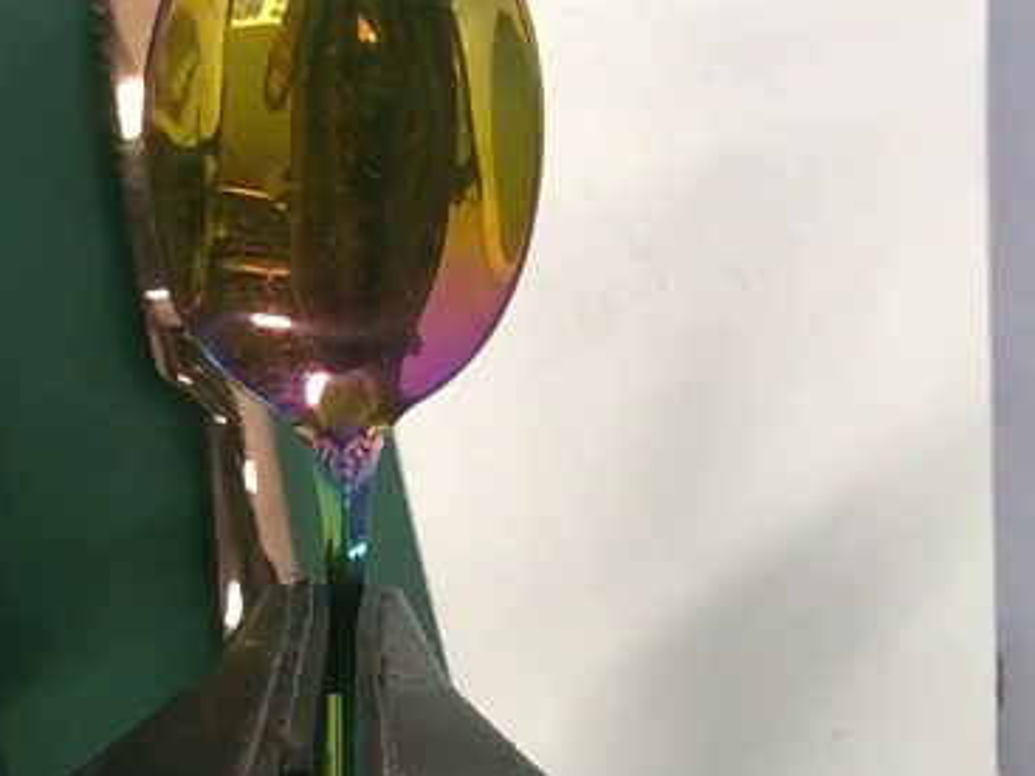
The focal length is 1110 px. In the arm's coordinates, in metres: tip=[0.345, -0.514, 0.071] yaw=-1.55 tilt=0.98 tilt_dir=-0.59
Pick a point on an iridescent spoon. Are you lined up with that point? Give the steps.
Iridescent spoon: at (345, 88)
Going straight down, the gripper lands at: (170, 543)
Offset right in the image: about -0.020 m (as if seen from straight overhead; perspective puts the point's pixel right of the landing spot)
Offset up in the image: about 0.061 m
Image right, in the arm's axes = (cos(yaw), sin(yaw)) = (cos(-1.55), sin(-1.55)) = (0.021, -1.000)
Image up, in the arm's axes = (-sin(yaw), cos(yaw)) = (1.000, 0.021)
Move = offset right * image right + offset up * image up = -0.020 * (0.021, -1.000) + 0.061 * (1.000, 0.021) = (0.061, 0.021) m
New position = tip + move = (0.345, -0.514) + (0.061, 0.021) = (0.406, -0.493) m
Length of the move = sqrt(0.061^2 + 0.021^2) = 0.065 m
Lined up (within 0.02 m)? 0.065 >= 0.02, so no
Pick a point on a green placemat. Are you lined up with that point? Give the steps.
Green placemat: at (46, 455)
Going straight down, the gripper lands at: (170, 543)
Offset right in the image: about -0.022 m
Offset up in the image: about 0.016 m
Image right, in the arm's axes = (cos(yaw), sin(yaw)) = (cos(-1.55), sin(-1.55)) = (0.021, -1.000)
Image up, in the arm's axes = (-sin(yaw), cos(yaw)) = (1.000, 0.021)
Move = offset right * image right + offset up * image up = -0.022 * (0.021, -1.000) + 0.016 * (1.000, 0.021) = (0.016, 0.022) m
New position = tip + move = (0.345, -0.514) + (0.016, 0.022) = (0.361, -0.492) m
Length of the move = sqrt(0.016^2 + 0.022^2) = 0.027 m
Lined up (within 0.02 m)? 0.027 >= 0.02, so no
